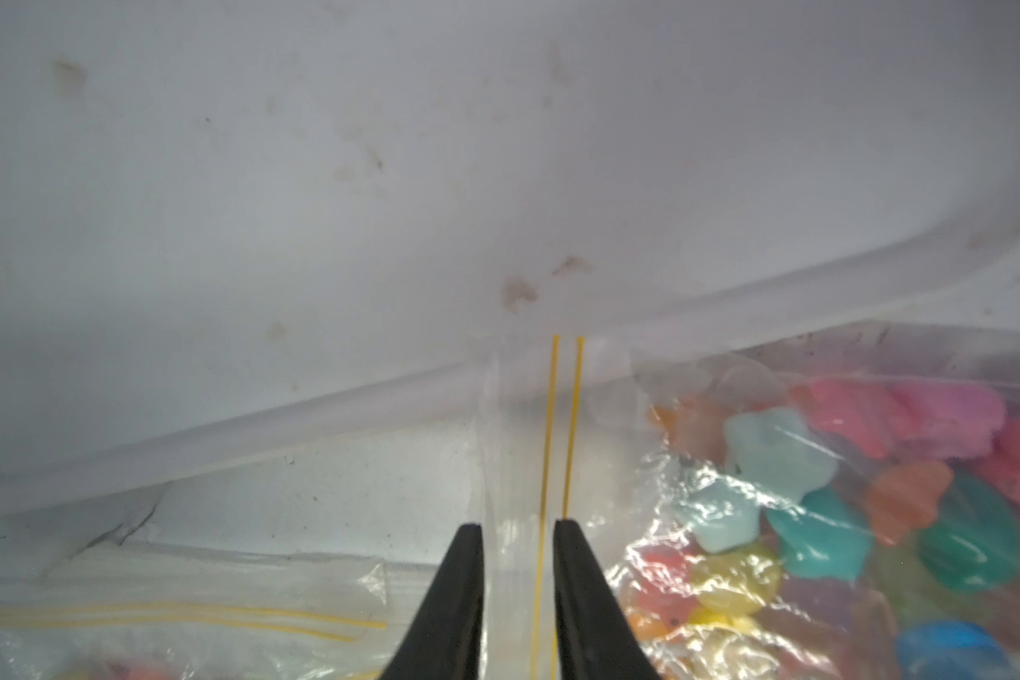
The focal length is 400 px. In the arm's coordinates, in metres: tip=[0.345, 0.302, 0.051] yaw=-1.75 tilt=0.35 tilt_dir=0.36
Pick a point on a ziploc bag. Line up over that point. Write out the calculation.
Ziploc bag: at (790, 496)
Going straight down, the gripper lands at: (536, 469)
Offset right in the image ≈ 0.070 m
Offset up in the image ≈ 0.005 m (as if seen from straight overhead; perspective puts the point's pixel below the landing spot)
Image right, in the arm's axes = (cos(yaw), sin(yaw)) = (cos(-1.75), sin(-1.75)) = (-0.178, -0.984)
Image up, in the arm's axes = (-sin(yaw), cos(yaw)) = (0.984, -0.178)
Move = offset right × image right + offset up × image up = 0.070 × (-0.178, -0.984) + 0.005 × (0.984, -0.178) = (-0.008, -0.070) m
Target = tip + move = (0.345, 0.302) + (-0.008, -0.070) = (0.337, 0.232) m
Length of the move = √((-0.008)² + (-0.070)²) = 0.070 m
Already lined up (within 0.02 m)? 0.070 ≥ 0.02, so no
